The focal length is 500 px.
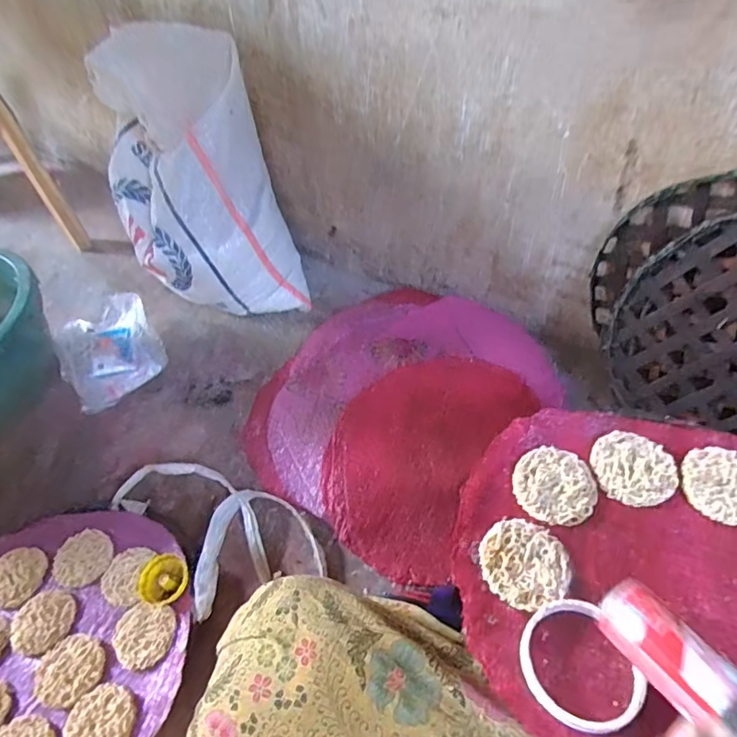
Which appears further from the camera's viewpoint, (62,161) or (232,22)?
(62,161)

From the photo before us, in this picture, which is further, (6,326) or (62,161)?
(62,161)

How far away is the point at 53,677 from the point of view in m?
0.595

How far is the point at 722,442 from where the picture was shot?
0.494 meters

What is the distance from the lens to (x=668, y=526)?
45.2cm

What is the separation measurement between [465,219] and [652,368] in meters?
0.361

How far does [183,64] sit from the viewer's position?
77.7cm

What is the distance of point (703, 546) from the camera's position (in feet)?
1.428

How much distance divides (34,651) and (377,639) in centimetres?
45.6

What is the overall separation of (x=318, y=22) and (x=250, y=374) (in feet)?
1.846

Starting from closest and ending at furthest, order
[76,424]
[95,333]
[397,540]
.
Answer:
[397,540], [76,424], [95,333]

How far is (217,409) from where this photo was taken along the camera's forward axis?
871 millimetres

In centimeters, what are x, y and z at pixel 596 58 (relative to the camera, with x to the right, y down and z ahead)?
(25.7, -34.9, 56.5)

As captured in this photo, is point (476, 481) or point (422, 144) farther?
point (422, 144)

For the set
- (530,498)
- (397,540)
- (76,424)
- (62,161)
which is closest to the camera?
(530,498)

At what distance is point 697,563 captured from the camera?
426 mm

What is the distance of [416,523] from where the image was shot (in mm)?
679

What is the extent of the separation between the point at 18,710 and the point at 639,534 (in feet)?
2.310

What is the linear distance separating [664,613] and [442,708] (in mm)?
249

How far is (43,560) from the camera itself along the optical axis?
0.697 m

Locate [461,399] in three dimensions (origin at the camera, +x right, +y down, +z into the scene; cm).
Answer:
(14.5, 4.8, 78.9)

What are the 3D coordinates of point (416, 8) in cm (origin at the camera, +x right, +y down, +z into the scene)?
(6.2, -45.9, 64.0)

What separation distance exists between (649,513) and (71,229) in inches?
49.59
